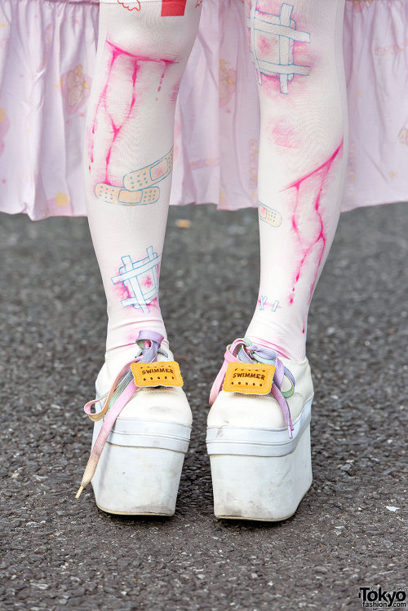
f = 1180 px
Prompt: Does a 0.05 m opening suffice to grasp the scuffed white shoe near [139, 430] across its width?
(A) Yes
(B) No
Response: B

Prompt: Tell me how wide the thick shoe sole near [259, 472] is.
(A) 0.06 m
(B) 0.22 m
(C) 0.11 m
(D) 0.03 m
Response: C

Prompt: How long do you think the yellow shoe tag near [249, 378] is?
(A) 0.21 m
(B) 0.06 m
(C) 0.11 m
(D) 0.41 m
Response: B

